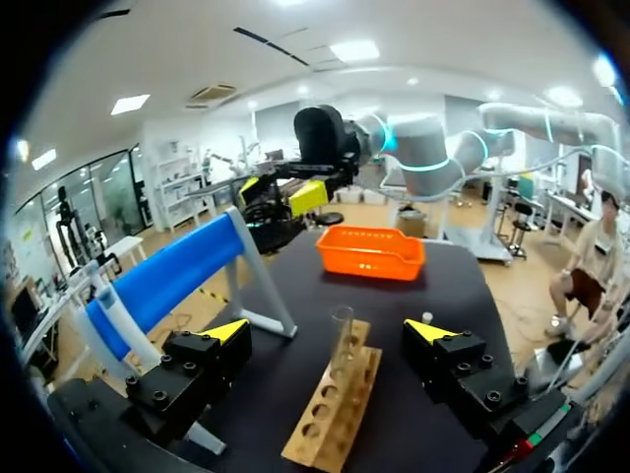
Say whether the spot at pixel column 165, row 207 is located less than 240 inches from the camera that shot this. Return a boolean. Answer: true
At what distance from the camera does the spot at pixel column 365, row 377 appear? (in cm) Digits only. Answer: 26.7
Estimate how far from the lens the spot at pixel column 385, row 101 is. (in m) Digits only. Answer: 4.013
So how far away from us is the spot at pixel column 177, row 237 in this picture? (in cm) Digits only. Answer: 313.1
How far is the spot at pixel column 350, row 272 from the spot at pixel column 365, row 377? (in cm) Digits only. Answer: 34.5
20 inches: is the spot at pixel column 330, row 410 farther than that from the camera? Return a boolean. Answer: false
